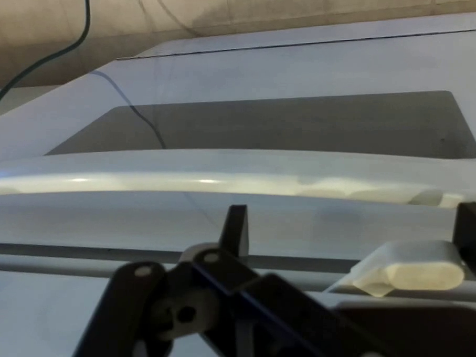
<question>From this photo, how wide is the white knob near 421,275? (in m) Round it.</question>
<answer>0.02 m</answer>
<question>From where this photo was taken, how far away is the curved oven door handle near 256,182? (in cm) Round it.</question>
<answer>20 cm</answer>
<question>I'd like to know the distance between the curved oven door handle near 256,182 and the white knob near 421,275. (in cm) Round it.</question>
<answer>9 cm</answer>
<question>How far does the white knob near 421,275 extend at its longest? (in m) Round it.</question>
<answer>0.05 m</answer>
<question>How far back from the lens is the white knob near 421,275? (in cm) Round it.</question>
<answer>16 cm</answer>
